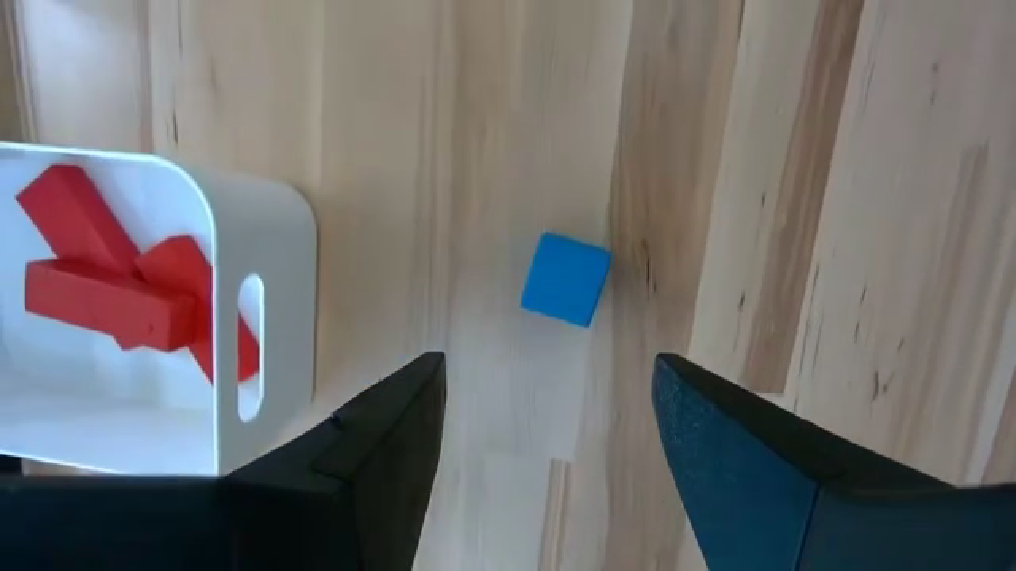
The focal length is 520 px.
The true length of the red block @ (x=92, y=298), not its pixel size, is 8.2 cm.
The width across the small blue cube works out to 2.9 cm.
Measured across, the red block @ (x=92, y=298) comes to 2.7 cm.
